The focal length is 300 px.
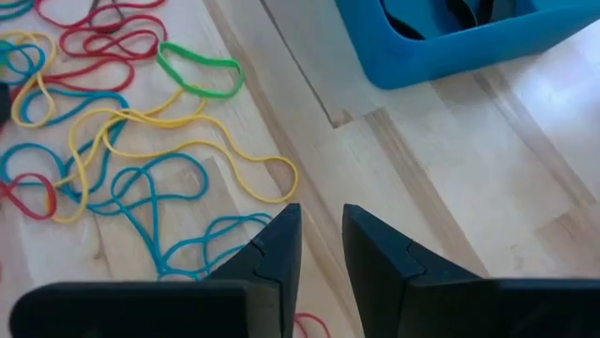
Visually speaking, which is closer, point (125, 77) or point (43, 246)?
point (43, 246)

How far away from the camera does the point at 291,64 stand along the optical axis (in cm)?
24.1

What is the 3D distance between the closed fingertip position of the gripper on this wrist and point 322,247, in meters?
0.099

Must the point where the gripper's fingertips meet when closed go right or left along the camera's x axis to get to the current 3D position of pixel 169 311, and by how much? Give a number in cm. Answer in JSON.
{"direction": "left", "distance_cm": 2.5}

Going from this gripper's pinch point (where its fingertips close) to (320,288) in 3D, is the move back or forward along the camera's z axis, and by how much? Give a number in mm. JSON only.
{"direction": "forward", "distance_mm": 86}

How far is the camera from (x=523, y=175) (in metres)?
0.220

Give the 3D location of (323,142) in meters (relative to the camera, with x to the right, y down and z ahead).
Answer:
(0.019, -0.019, 0.224)

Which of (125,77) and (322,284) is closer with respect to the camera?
(322,284)

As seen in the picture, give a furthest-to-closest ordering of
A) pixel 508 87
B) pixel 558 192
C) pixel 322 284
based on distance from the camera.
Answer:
pixel 508 87 → pixel 558 192 → pixel 322 284

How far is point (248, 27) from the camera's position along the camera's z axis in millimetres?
250

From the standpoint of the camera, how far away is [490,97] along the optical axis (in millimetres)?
239

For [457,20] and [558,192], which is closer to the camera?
[558,192]

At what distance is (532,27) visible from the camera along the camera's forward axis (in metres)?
0.191

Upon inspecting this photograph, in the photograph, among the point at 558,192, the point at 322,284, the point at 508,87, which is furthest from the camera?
the point at 508,87

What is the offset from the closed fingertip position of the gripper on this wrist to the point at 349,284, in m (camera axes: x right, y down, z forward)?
(0.022, 0.056, 0.087)

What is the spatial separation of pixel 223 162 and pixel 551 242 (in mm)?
233

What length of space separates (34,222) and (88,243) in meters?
0.040

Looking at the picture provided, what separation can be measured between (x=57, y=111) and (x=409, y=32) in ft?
0.886

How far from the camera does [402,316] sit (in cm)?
6.3

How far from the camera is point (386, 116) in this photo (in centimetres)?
23.1

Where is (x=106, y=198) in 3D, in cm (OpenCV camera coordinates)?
(-13.0, 2.1, 20.6)

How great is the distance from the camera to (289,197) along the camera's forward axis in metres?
0.211

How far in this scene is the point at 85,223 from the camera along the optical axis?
202mm

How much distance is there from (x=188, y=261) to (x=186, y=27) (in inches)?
7.20

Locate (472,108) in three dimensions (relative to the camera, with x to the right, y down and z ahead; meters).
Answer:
(0.135, -0.046, 0.235)

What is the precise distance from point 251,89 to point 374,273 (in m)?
0.187

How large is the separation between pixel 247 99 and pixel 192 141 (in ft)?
0.166
